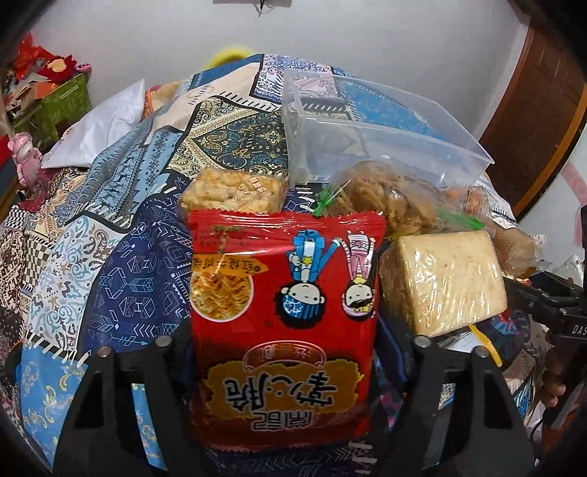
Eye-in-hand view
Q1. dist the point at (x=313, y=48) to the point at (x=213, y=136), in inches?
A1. 46.6 in

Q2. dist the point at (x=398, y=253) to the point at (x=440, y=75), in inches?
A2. 71.3 in

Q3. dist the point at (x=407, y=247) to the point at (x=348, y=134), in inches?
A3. 4.3 in

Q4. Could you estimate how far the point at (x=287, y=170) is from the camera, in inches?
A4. 9.0 in

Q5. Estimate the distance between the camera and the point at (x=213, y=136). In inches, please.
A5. 10.4 in

